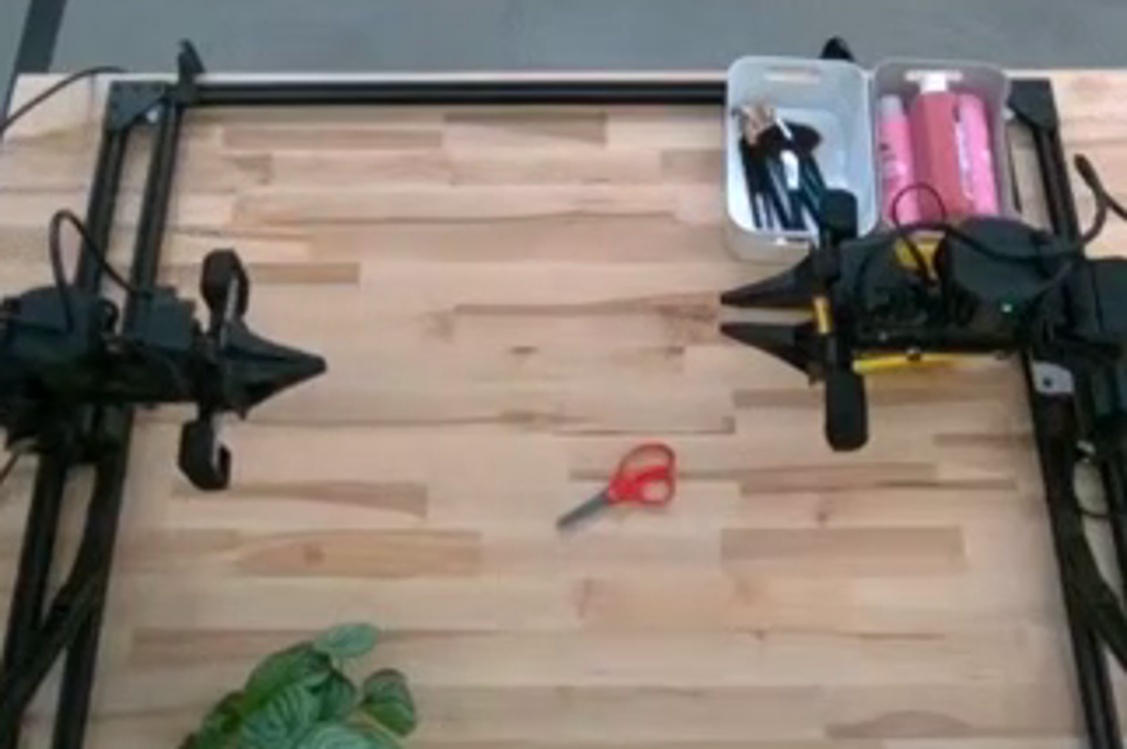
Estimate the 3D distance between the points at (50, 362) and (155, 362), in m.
0.070
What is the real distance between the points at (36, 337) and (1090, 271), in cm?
73.6
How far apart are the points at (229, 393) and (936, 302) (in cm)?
52.2
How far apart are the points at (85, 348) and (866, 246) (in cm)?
55.6
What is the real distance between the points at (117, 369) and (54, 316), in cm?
7.9
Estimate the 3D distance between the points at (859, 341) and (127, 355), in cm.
54.9
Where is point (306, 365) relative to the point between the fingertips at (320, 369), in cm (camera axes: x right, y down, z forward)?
-1.0, -0.4, -0.7
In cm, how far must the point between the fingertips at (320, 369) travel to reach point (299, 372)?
1.8
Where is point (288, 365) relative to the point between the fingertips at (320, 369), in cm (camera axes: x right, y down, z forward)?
-2.3, -0.4, -1.0
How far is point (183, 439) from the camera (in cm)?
82.6
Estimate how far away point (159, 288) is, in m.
0.835
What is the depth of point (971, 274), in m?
0.706
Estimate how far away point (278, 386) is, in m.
0.882
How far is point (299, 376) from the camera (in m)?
0.878
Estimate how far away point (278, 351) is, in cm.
88.1
